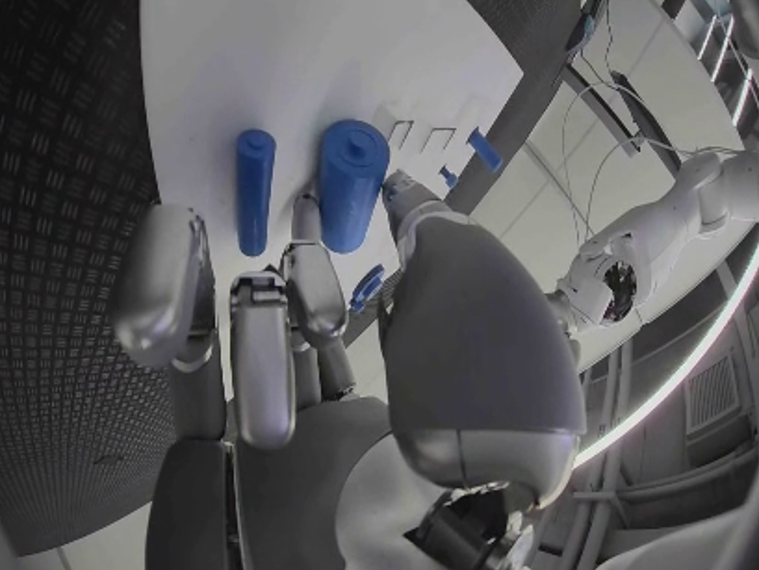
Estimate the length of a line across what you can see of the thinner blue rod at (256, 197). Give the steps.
Physical span: about 4.7 cm
Opposite edges: (256, 130), (256, 255)
Span in pixels = 255 - 130 = 125 px
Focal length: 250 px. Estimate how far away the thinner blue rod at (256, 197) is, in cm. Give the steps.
Distance = focal length * physical span / span in pixels = 250 * 4.7 / 125 = 9.4 cm
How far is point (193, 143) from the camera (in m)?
0.073
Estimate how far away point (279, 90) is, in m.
0.084
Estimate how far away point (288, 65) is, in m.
0.080
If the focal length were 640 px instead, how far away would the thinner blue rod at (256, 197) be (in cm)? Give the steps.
Distance = focal length * physical span / span in pixels = 640 * 4.7 / 125 = 24.1 cm
